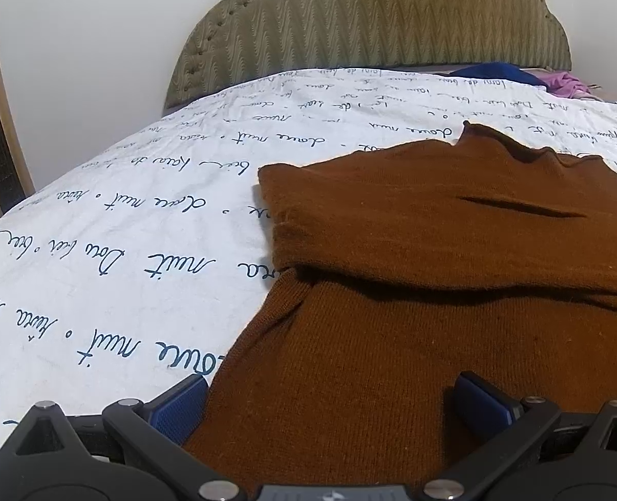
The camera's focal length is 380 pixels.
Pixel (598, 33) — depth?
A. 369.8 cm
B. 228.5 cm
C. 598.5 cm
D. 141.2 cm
D
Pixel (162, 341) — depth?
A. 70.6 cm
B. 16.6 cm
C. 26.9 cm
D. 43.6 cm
B
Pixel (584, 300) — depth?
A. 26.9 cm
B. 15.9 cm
B
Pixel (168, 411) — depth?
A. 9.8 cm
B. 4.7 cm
A
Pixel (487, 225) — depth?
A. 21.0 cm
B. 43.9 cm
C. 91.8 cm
A
